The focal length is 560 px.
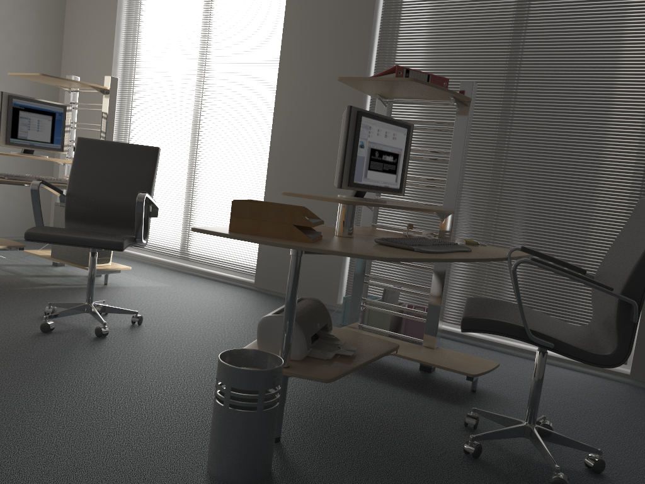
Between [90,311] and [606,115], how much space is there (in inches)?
128

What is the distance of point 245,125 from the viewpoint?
4.77 m

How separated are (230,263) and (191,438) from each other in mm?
2980

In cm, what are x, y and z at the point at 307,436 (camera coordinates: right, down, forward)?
(-6, 73, 210)

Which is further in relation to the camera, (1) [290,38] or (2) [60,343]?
(1) [290,38]

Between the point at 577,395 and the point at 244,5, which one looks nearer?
the point at 577,395

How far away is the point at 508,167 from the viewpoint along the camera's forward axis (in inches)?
146

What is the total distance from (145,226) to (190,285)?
131cm

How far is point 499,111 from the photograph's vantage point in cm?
372

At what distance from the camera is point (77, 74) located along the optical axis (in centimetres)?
576

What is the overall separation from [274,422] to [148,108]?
4.50 metres

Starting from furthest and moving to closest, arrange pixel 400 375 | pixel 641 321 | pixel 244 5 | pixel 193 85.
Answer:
pixel 193 85 → pixel 244 5 → pixel 641 321 → pixel 400 375

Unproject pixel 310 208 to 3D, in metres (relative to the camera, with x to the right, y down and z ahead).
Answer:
(-0.10, -0.26, 4.40)

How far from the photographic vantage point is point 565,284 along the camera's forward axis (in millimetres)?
3547

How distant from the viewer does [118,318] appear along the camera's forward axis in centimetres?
335

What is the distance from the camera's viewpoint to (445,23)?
3885 millimetres

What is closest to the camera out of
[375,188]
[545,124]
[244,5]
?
[375,188]

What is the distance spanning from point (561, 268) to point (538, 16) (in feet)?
7.87

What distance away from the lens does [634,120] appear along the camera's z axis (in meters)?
3.33

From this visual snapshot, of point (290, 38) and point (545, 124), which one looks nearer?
point (545, 124)

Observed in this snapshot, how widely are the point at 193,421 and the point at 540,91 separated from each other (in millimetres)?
2910

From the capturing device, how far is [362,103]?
13.6 ft

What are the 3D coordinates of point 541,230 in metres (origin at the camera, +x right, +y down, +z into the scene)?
(1.41, -0.07, 3.61)
